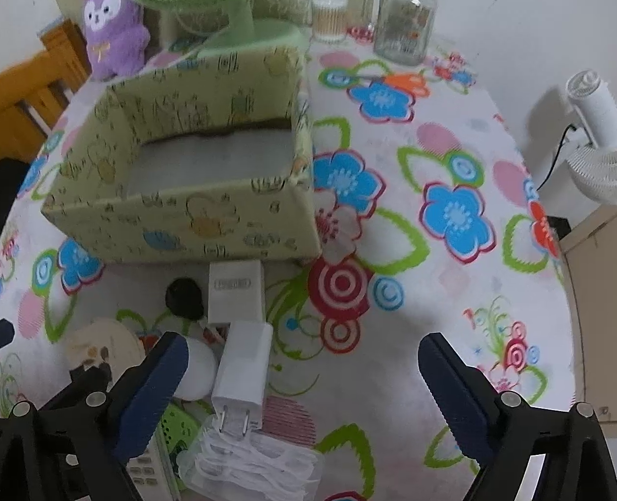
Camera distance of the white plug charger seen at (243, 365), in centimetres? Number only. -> 15.6
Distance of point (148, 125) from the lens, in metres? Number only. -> 0.261
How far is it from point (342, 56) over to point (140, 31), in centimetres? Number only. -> 33.7
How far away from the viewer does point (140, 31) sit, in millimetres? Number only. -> 335
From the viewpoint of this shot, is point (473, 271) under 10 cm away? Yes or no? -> No
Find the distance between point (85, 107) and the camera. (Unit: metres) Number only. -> 0.360
